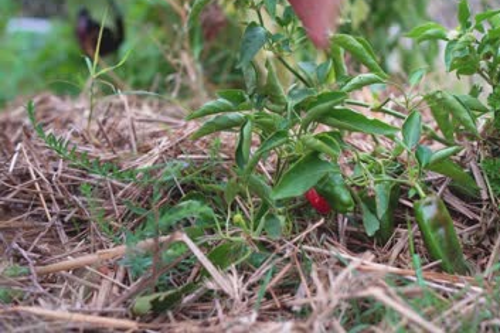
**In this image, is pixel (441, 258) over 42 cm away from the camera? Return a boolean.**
True

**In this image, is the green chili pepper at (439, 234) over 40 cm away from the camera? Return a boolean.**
True

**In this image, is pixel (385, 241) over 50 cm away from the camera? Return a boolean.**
True

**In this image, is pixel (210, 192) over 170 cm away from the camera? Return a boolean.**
False

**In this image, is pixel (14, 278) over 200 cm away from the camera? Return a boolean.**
False

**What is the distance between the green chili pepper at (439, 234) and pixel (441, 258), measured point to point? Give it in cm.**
About 2.2 cm.

